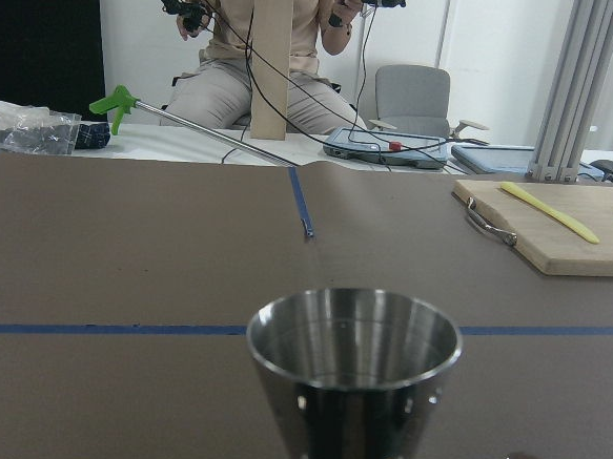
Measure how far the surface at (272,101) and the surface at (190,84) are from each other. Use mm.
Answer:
391
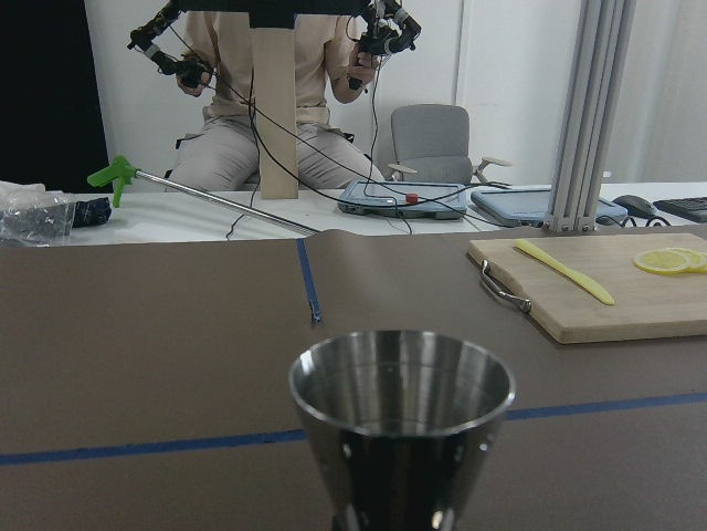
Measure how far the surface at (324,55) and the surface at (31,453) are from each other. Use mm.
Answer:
1135
